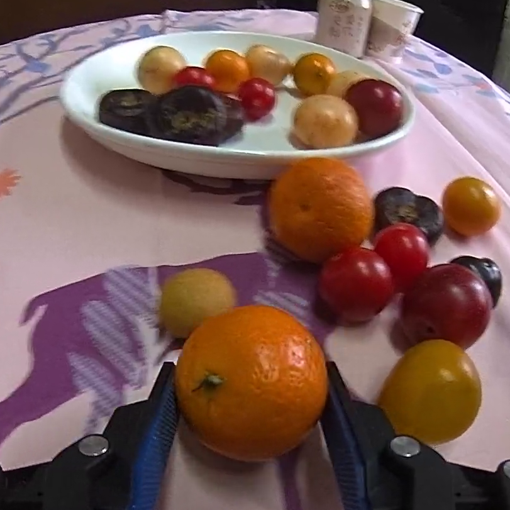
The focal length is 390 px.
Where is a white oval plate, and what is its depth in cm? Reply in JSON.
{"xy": [119, 60], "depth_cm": 28.1}
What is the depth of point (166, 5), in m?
0.892
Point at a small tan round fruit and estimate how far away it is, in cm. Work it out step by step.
Location: (199, 293)
Edge pixels: (159, 319), (225, 277)
Apparent size = sqrt((225 - 159)**2 + (319 - 277)**2) = 78 px
Actual size ~ 2.9 cm
Distance from the camera = focal length * actual size / apparent size = 390 * 2.9 / 78 = 14.5 cm
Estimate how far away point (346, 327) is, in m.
0.159
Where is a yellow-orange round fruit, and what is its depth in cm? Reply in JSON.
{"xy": [251, 370], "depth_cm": 9.3}
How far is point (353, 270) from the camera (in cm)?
14.5
